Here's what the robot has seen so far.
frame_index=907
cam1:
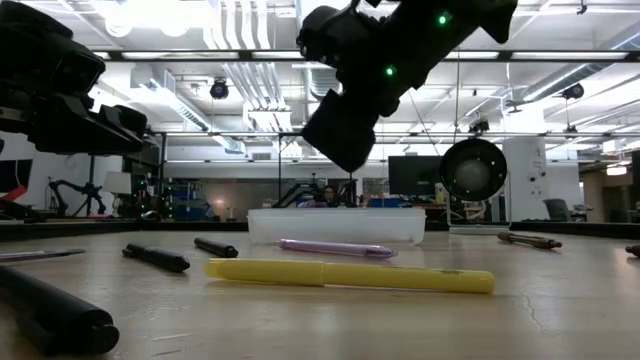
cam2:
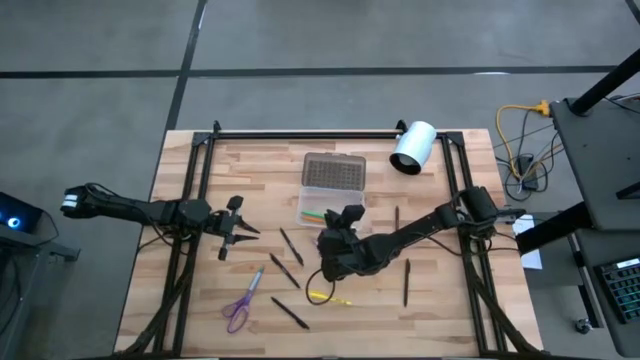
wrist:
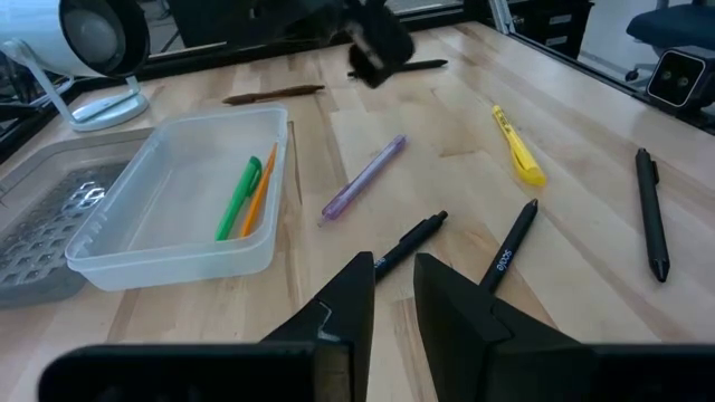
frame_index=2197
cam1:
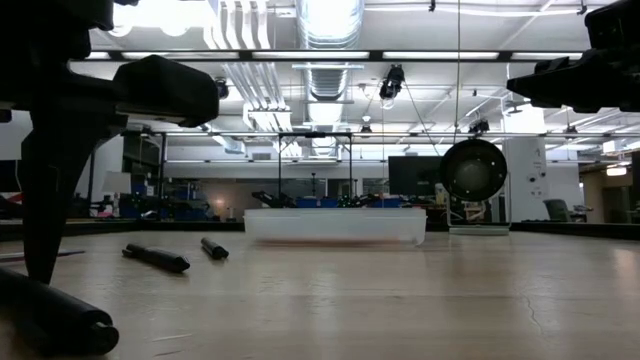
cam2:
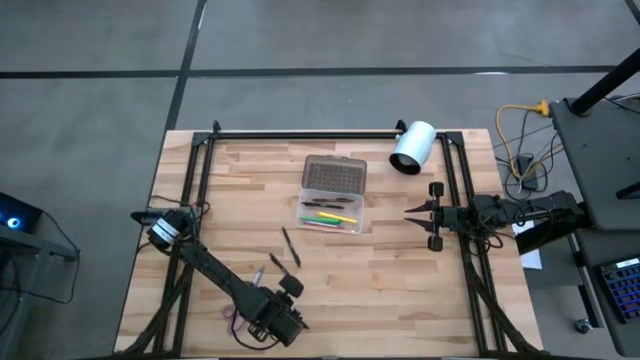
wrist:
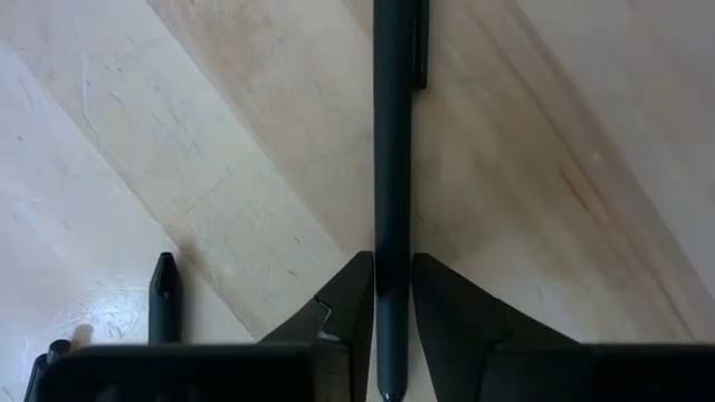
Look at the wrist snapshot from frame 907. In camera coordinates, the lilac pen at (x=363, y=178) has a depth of 32.9 centimeters.
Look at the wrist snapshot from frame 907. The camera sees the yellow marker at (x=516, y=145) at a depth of 33.7 centimeters.
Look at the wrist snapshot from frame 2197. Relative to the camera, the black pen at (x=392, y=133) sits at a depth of 9.8 centimeters.
